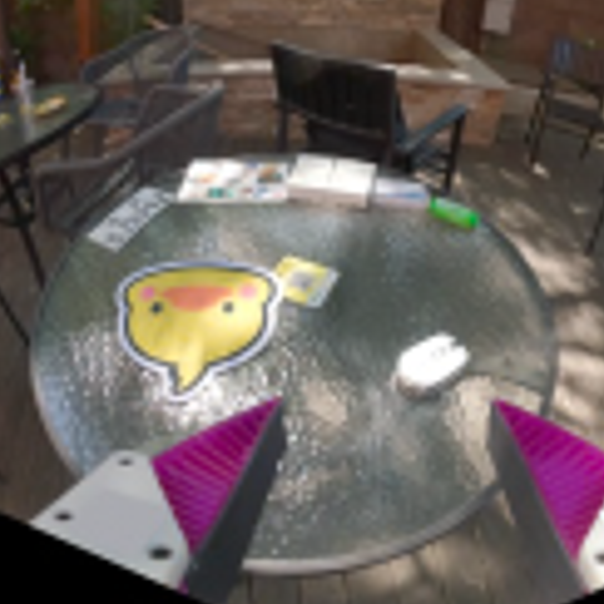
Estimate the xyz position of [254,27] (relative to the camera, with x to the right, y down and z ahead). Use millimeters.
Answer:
(-575, -2606, 3584)

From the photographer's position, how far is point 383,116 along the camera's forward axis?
3.718 feet

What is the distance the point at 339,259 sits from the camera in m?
0.660

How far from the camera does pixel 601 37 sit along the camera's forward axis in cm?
339.6

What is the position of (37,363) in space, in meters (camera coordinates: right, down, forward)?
(-0.370, 0.096, 0.505)

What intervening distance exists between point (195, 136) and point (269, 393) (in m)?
0.846

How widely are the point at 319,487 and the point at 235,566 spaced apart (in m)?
0.339

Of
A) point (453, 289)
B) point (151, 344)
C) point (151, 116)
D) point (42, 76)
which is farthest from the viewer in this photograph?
point (42, 76)

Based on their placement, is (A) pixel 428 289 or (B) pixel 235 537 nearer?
(B) pixel 235 537

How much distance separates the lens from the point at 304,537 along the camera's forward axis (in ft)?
1.232

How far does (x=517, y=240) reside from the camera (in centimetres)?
185.5

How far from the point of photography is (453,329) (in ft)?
1.838

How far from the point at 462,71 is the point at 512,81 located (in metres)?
1.169

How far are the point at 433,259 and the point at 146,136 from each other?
0.710 meters

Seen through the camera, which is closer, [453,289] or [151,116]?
[453,289]

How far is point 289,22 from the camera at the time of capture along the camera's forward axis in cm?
355.9

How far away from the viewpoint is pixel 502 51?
147.23 inches

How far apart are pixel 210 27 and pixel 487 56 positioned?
2.935m

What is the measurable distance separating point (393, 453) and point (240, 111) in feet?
8.121

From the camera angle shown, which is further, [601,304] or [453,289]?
[601,304]

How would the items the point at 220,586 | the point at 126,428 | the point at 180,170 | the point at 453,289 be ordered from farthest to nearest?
1. the point at 180,170
2. the point at 453,289
3. the point at 126,428
4. the point at 220,586

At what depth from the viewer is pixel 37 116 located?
1171mm

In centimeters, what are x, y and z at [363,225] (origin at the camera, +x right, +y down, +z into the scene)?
(10.4, -13.0, 72.4)
